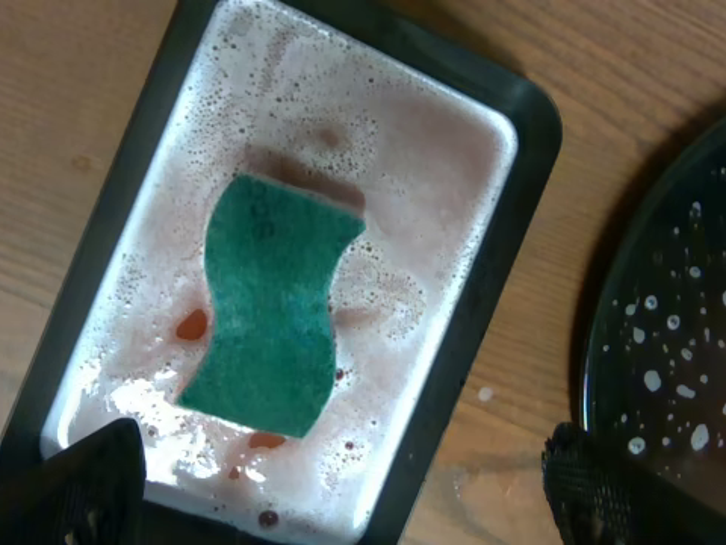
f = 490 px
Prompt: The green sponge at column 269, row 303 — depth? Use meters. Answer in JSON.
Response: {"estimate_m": 0.238}

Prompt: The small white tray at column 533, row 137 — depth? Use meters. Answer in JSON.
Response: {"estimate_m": 0.281}

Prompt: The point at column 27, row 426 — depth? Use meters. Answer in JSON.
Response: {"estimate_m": 0.232}

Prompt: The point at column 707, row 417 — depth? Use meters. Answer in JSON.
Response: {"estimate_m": 0.315}

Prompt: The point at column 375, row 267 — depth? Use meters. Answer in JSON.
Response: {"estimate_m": 0.266}

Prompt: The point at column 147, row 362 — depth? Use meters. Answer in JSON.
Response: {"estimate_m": 0.244}

